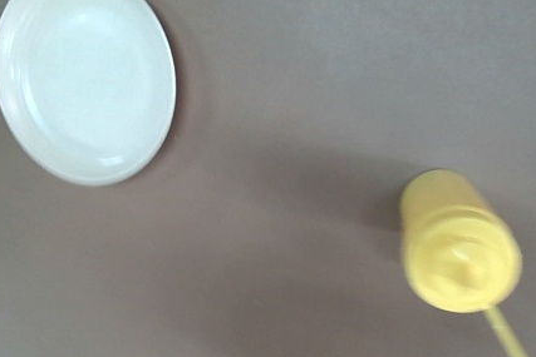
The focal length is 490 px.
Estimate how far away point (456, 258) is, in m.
0.281
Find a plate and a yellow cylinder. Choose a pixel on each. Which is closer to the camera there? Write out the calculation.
Plate: at (83, 60), depth ~ 47.7 cm
Yellow cylinder: at (462, 258), depth ~ 28.0 cm
Compare the depths: 28.0 < 47.7
Answer: yellow cylinder
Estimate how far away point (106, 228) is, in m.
0.539
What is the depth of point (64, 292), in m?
0.583
